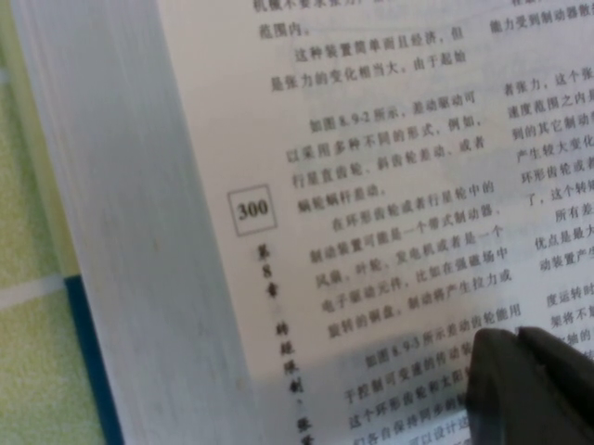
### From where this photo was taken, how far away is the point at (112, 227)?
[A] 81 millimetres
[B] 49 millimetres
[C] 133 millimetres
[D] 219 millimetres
C

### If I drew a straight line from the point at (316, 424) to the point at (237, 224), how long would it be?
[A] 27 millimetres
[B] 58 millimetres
B

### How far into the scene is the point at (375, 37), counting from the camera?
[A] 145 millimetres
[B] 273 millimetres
A

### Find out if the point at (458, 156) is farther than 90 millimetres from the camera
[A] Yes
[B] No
A

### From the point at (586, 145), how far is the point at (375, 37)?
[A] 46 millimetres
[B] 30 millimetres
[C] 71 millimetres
C

